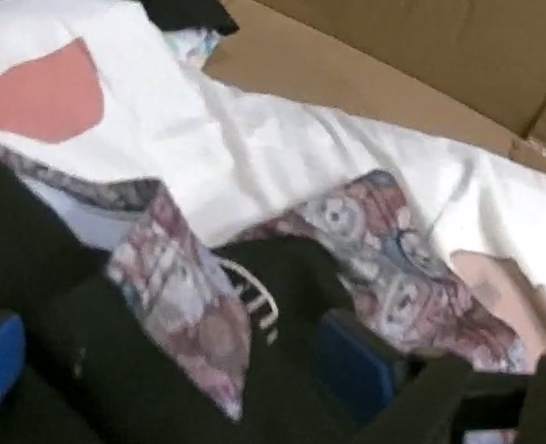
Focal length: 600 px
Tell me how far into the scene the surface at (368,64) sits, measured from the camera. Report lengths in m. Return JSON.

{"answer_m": 0.499}

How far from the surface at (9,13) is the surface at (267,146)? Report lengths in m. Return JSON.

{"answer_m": 0.183}

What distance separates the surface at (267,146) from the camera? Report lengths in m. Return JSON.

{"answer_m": 0.374}

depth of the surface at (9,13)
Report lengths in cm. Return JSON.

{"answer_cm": 31.9}

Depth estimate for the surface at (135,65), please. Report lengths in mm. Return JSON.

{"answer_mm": 352}

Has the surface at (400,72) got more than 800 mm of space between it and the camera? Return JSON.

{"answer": false}

